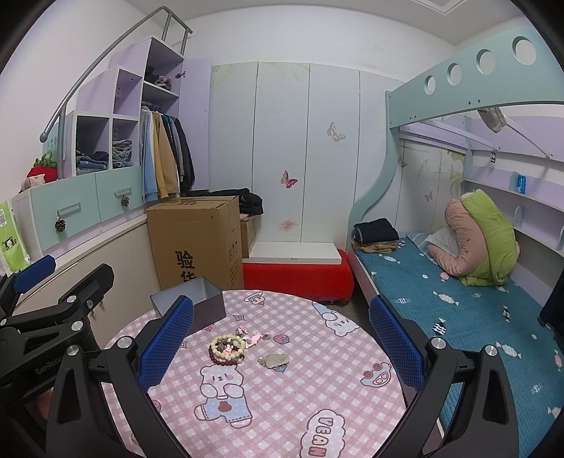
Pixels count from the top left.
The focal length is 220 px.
how far between the spot at pixel (x=202, y=215) and the spot at pixel (x=364, y=264)
Use metres.
I'd say 1.016 metres.
From where this photo was taken, how far away is the spot at pixel (x=140, y=275), in metres?
Around 0.962 metres.
From this vantage point, how far off is the spot at pixel (x=425, y=159), in metres?
Close to 1.479 metres.
The spot at pixel (x=364, y=264) is further than the spot at pixel (x=117, y=239) by how much, in metres?
Roughly 0.543 metres.
How far off is the spot at pixel (x=202, y=215) from whoever took this picture, in metres?
Approximately 0.959 metres.
Pick the nearer of the spot at pixel (x=323, y=290) and the spot at pixel (x=469, y=264).
The spot at pixel (x=469, y=264), I think.
